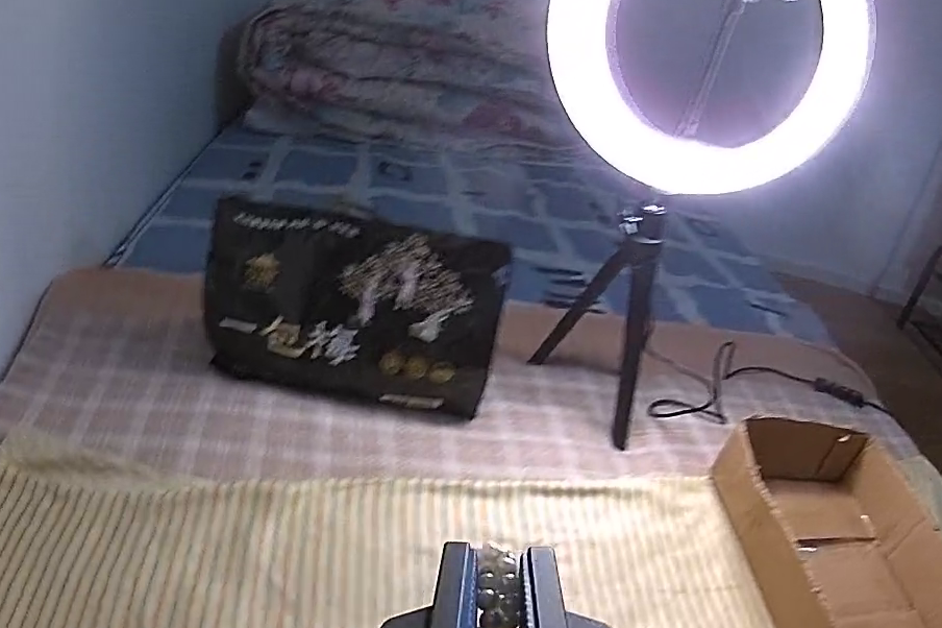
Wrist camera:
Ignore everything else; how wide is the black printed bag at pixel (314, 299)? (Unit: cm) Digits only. 13.9
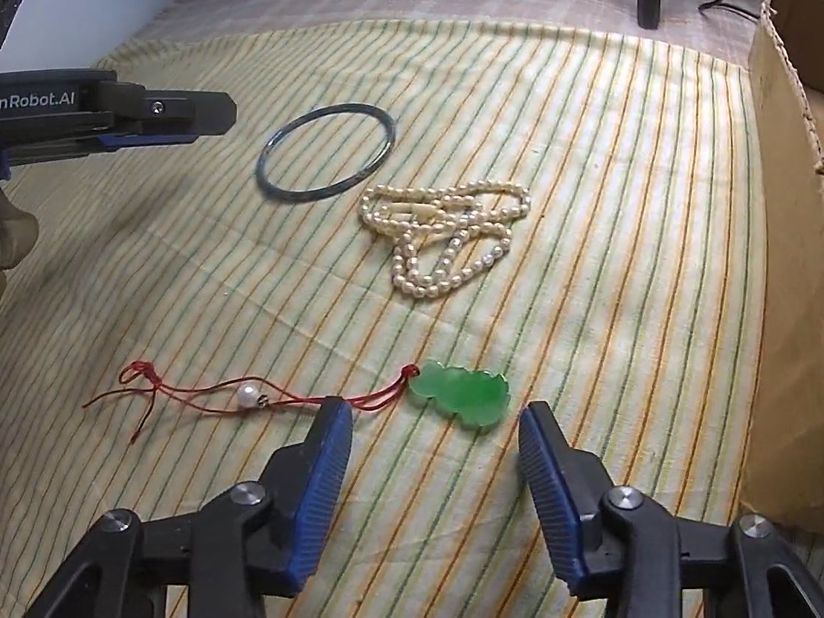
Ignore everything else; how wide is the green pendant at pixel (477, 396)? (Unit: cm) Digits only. 1.5
